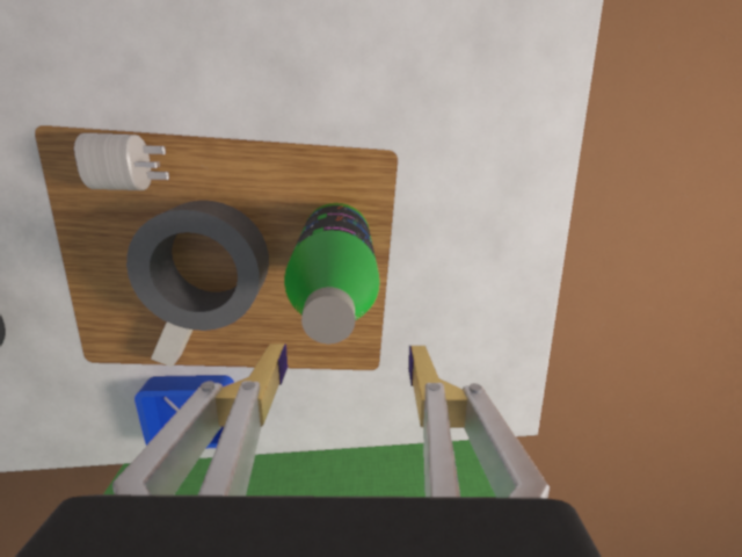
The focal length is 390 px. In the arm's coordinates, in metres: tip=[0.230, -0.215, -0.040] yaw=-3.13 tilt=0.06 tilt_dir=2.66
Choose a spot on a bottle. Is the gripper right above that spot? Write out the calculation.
Bottle: at (332, 273)
Where the gripper would land: (347, 315)
Offset right in the picture ≈ -0.009 m
Offset up in the picture ≈ 0.015 m
Picture right, in the arm's axes = (cos(yaw), sin(yaw)) = (cos(-3.13), sin(-3.13)) = (-1.000, -0.012)
Picture up, in the arm's axes = (-sin(yaw), cos(yaw)) = (0.012, -1.000)
Move = offset right × picture right + offset up × picture up = -0.009 × (-1.000, -0.012) + 0.015 × (0.012, -1.000) = (0.009, -0.015) m
Goal = tip + move = (0.230, -0.215) + (0.009, -0.015) = (0.239, -0.230) m
Length of the move = √(0.009² + (-0.015)²) = 0.017 m
Lined up (within 0.02 m)? 0.017 < 0.02, so yes
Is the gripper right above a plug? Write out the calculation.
Plug: at (116, 161)
Where the gripper would land: (347, 315)
Offset right in the picture ≈ -0.189 m
Offset up in the picture ≈ 0.070 m
Picture right, in the arm's axes = (cos(yaw), sin(yaw)) = (cos(-3.13), sin(-3.13)) = (-1.000, -0.012)
Picture up, in the arm's axes = (-sin(yaw), cos(yaw)) = (0.012, -1.000)
Move = offset right × picture right + offset up × picture up = -0.189 × (-1.000, -0.012) + 0.070 × (0.012, -1.000) = (0.190, -0.068) m
Goal = tip + move = (0.230, -0.215) + (0.190, -0.068) = (0.420, -0.283) m
Length of the move = √(0.190² + (-0.068)²) = 0.202 m
Lined up (within 0.02 m)? 0.202 ≥ 0.02, so no
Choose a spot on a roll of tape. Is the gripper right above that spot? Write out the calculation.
Roll of tape: at (169, 283)
Where the gripper would land: (347, 315)
Offset right in the picture ≈ -0.169 m
Offset up in the picture ≈ -0.042 m, ignoring height (the point only appears above the landing spot because of the viewpoint)
Picture right, in the arm's axes = (cos(yaw), sin(yaw)) = (cos(-3.13), sin(-3.13)) = (-1.000, -0.012)
Picture up, in the arm's axes = (-sin(yaw), cos(yaw)) = (0.012, -1.000)
Move = offset right × picture right + offset up × picture up = -0.169 × (-1.000, -0.012) + (-0.042) × (0.012, -1.000) = (0.168, 0.044) m
Goal = tip + move = (0.230, -0.215) + (0.168, 0.044) = (0.398, -0.171) m
Length of the move = √(0.168² + 0.044²) = 0.174 m
Lined up (within 0.02 m)? 0.174 ≥ 0.02, so no
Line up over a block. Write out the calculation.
Block: at (171, 345)
Where the gripper would land: (347, 315)
Offset right in the picture ≈ -0.180 m
Offset up in the picture ≈ -0.110 m
Picture right, in the arm's axes = (cos(yaw), sin(yaw)) = (cos(-3.13), sin(-3.13)) = (-1.000, -0.012)
Picture up, in the arm's axes = (-sin(yaw), cos(yaw)) = (0.012, -1.000)
Move = offset right × picture right + offset up × picture up = -0.180 × (-1.000, -0.012) + (-0.110) × (0.012, -1.000) = (0.179, 0.112) m
Goal = tip + move = (0.230, -0.215) + (0.179, 0.112) = (0.409, -0.103) m
Length of the move = √(0.179² + 0.112²) = 0.211 m
Lined up already (within 0.02 m)? 0.211 ≥ 0.02, so no
